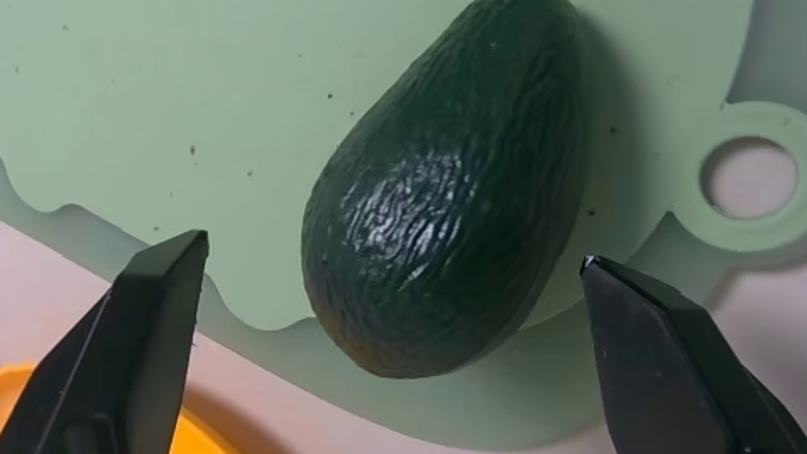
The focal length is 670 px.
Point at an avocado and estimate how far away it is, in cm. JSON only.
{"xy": [455, 182], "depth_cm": 12.4}
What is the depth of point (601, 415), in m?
0.176
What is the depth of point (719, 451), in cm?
7.9
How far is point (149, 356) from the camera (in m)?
0.090
